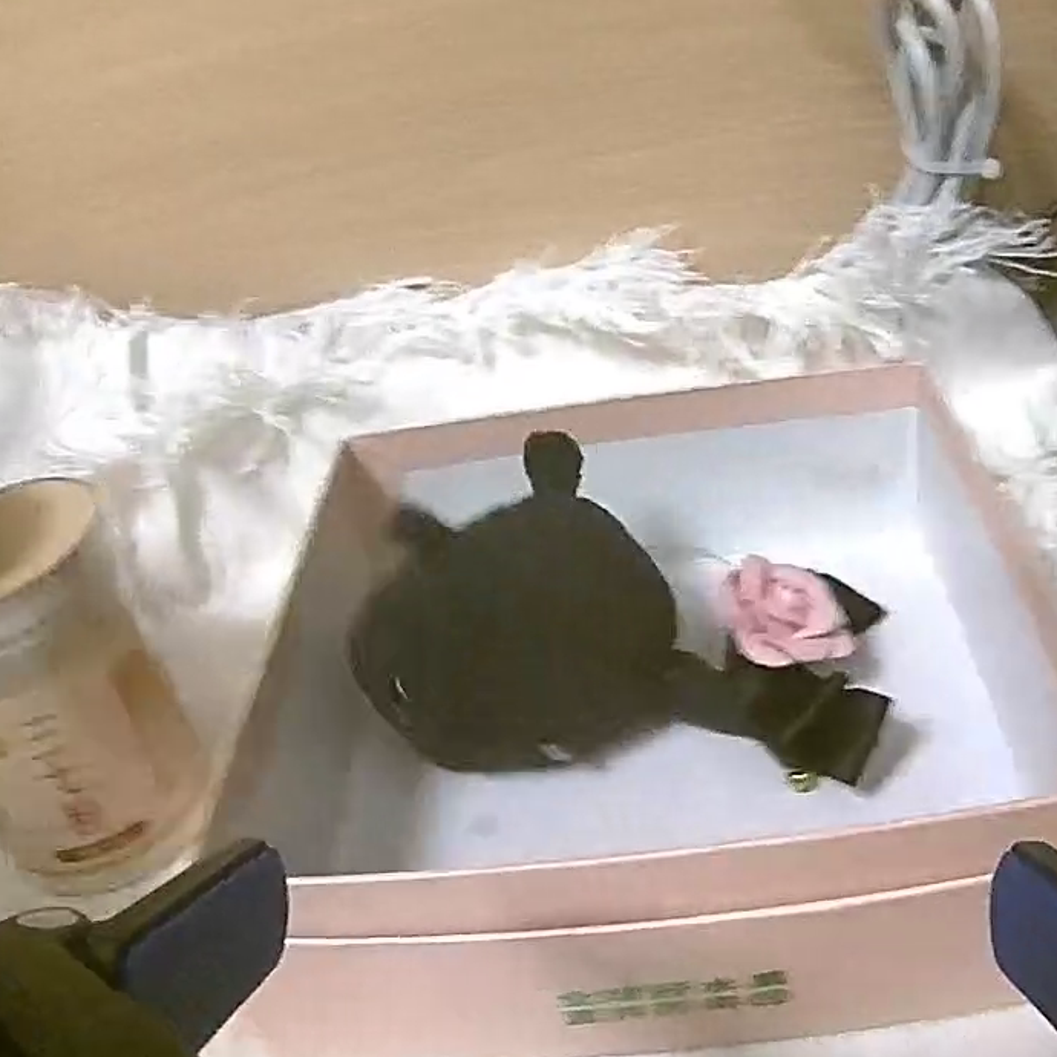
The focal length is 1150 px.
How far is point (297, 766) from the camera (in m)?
0.267
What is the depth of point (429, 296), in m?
0.412
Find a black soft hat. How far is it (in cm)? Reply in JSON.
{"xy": [523, 642], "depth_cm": 29.6}
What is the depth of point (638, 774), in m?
0.312
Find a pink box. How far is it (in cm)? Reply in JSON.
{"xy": [463, 919], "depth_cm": 20.4}
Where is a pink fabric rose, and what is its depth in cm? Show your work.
Pixel: (777, 615)
Edge pixels: (722, 611), (841, 611)
Size in pixels = 841 − 722 = 119 px
True size ≈ 3.4 cm
Depth = focal length × true size / size in pixels = 1150 × 3.4 / 119 = 32.9 cm
